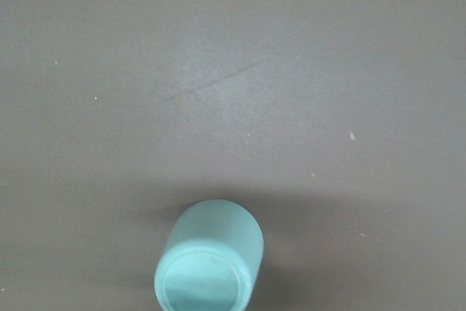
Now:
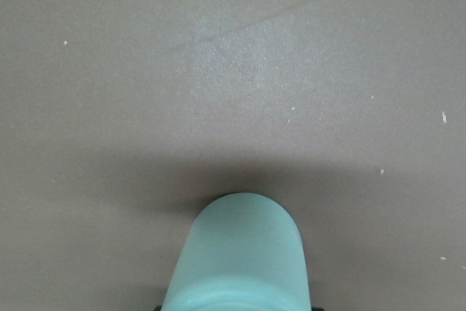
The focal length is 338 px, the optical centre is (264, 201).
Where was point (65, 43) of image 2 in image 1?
[95, 98]
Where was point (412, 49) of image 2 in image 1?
[326, 92]
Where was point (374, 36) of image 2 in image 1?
[300, 85]
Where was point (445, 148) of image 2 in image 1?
[355, 157]
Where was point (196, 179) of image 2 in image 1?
[185, 185]
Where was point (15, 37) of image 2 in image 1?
[63, 96]
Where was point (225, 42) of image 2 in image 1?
[200, 93]
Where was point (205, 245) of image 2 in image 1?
[189, 223]
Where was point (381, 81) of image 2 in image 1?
[306, 114]
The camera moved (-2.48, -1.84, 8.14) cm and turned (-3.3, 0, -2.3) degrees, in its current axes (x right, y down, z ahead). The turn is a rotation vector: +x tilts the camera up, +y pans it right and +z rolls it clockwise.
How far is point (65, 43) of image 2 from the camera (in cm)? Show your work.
In image 1: (95, 98)
Lens distortion: small
Without the rotation = (95, 98) rotated by (3.3, 0, 2.3) degrees = (96, 69)
Parallax in x = 96 - 65 = 31 px
Pixels from centre = 96 - 264 = -168 px
Depth = (focal length × move right - pixels from centre × move ahead) / parallax = (338 × (-2.48) - (-168) × 8.14) / 31 = (-838.24 - (-1367.52)) / 31 = 529.28 / 31 = 17.1 cm
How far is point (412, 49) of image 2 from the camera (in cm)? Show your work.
In image 1: (326, 92)
Lens distortion: small
Without the rotation = (326, 92) rotated by (3.3, 0, 2.3) degrees = (332, 73)
Parallax in x = 332 - 412 = -80 px
Pixels from centre = 332 - 264 = 68 px
Depth = (focal length × move right - pixels from centre × move ahead) / parallax = (338 × (-2.48) - 68 × 8.14) / (-80) = (-838.24 - 553.52) / (-80) = -1391.76 / (-80) = 17.4 cm
